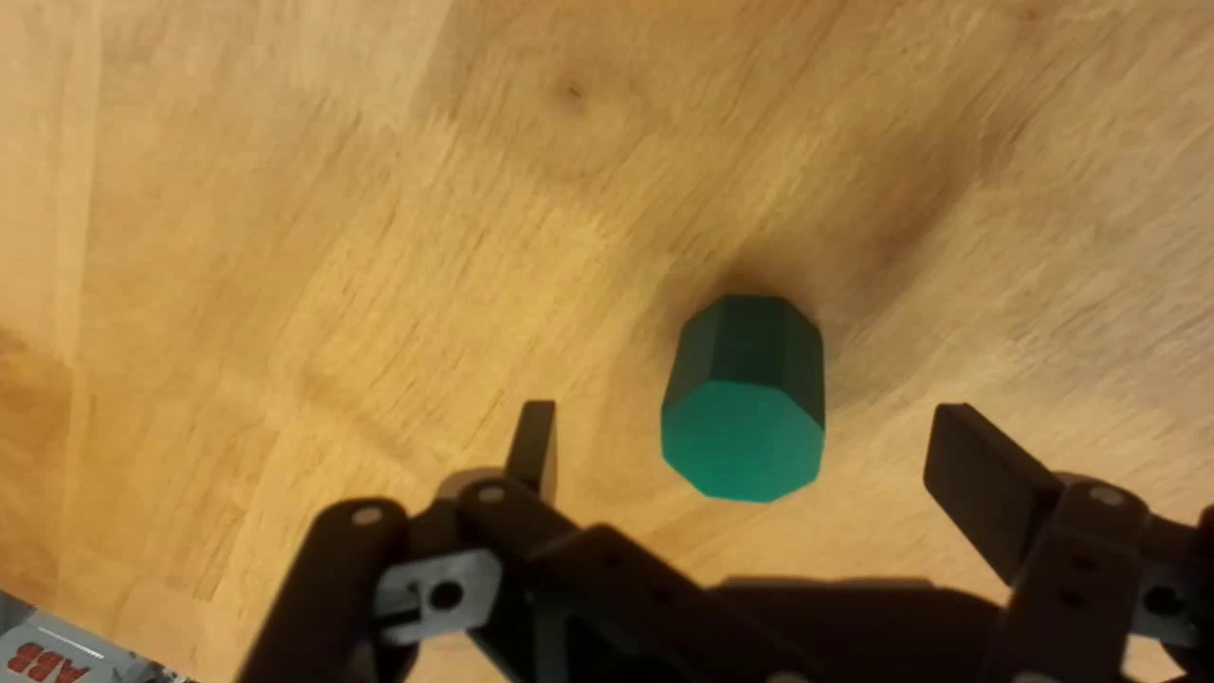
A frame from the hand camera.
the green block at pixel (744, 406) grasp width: 3.6 cm
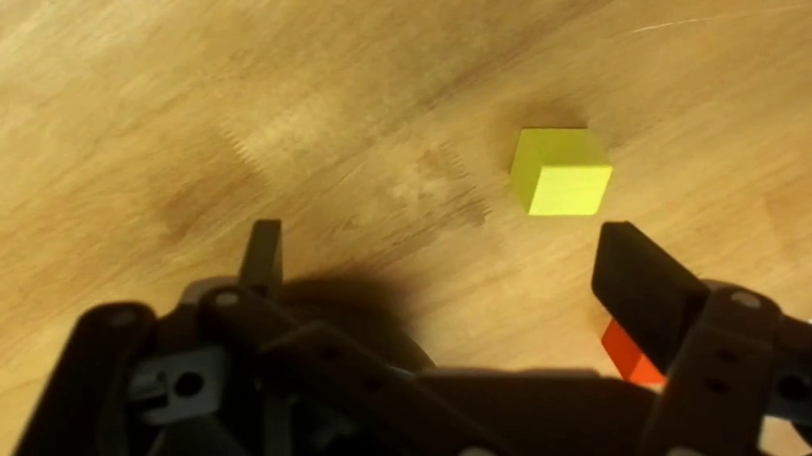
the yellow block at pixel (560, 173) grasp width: 4.5 cm
